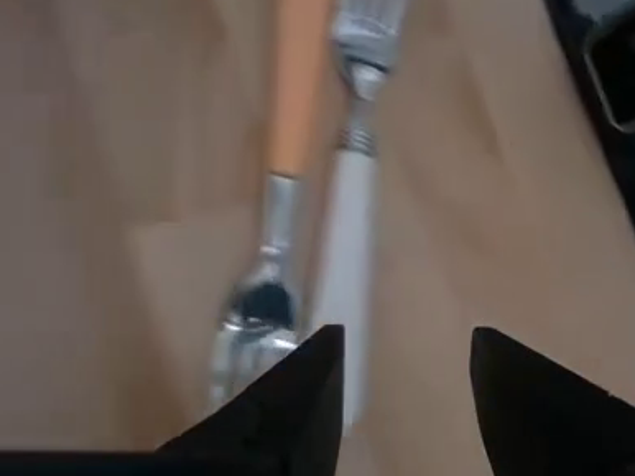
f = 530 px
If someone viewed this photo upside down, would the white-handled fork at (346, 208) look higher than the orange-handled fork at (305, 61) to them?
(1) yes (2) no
(1)
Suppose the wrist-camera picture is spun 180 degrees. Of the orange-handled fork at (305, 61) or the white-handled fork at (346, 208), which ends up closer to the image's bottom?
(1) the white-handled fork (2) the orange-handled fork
(2)
